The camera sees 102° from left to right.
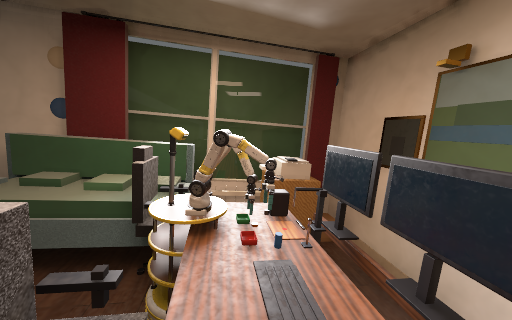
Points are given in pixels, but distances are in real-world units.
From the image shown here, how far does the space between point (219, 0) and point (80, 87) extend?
2077mm

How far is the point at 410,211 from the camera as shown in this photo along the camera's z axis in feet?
3.392

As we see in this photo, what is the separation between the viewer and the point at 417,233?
993 mm

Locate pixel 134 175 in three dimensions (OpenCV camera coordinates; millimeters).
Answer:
(-1055, 135, 1804)

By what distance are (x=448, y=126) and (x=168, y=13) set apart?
323.4cm

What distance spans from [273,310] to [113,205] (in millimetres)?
1866

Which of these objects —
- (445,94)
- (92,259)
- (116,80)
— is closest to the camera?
(445,94)

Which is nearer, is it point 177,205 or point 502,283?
point 502,283

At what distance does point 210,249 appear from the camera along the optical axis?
1255 millimetres

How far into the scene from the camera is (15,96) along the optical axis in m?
2.712

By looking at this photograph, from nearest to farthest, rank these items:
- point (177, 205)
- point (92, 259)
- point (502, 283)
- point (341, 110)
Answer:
1. point (502, 283)
2. point (177, 205)
3. point (92, 259)
4. point (341, 110)

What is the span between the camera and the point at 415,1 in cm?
194.9

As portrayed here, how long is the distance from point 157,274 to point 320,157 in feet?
9.125

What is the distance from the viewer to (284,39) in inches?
116.63

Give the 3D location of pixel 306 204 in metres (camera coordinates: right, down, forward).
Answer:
(0.678, 0.598, 2.791)

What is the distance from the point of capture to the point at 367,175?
1.337 metres

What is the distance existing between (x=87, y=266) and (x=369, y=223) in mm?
3331

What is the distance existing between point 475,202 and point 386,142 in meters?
1.986

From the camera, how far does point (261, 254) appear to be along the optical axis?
49.09 inches

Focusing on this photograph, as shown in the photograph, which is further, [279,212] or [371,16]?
[371,16]

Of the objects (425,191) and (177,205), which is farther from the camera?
(177,205)

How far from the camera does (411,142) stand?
2.237 m

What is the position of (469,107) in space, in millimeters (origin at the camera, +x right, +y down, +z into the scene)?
(1783, -439, 1736)
